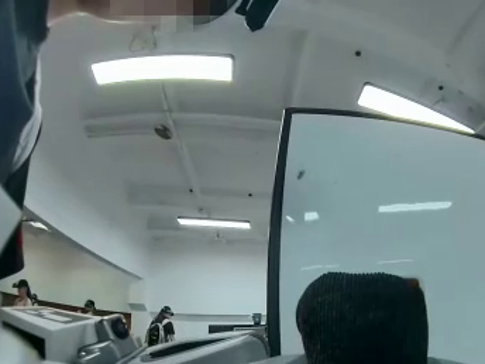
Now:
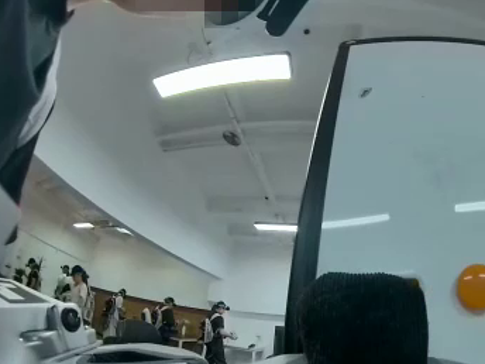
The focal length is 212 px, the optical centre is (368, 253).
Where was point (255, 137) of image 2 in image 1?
[185, 128]
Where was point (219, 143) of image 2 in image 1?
[147, 132]
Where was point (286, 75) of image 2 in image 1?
[228, 77]
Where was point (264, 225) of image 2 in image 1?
[187, 219]
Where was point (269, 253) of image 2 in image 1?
[193, 250]
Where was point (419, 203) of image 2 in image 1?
[326, 257]
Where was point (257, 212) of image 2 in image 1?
[180, 205]
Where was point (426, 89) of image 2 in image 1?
[338, 177]
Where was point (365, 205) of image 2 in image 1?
[301, 258]
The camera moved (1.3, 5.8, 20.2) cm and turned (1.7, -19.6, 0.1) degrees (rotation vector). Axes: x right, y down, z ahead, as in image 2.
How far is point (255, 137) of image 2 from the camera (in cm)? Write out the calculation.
In image 1: (185, 128)
Lens distortion: too large to triangulate
Depth by eye: about 236.8 cm
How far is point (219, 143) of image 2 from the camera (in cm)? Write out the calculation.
In image 1: (147, 132)
Lens distortion: too large to triangulate
Depth by eye: about 230.3 cm
